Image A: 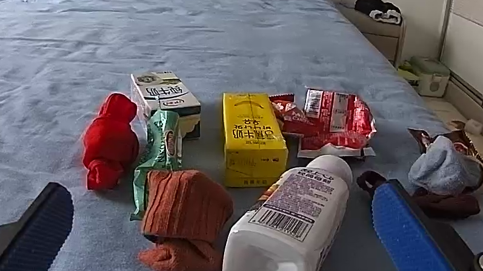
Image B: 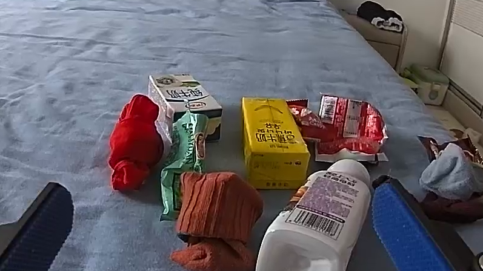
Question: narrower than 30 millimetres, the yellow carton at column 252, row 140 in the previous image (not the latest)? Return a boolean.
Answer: False

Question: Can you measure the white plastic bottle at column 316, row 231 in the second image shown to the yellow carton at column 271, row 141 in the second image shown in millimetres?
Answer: 132 millimetres

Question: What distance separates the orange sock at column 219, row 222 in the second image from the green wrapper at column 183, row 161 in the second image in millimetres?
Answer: 83 millimetres

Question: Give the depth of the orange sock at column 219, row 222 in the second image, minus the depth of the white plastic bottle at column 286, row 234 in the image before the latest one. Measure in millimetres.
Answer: 33 millimetres

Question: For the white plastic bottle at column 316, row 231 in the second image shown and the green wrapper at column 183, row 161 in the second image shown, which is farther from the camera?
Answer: The green wrapper

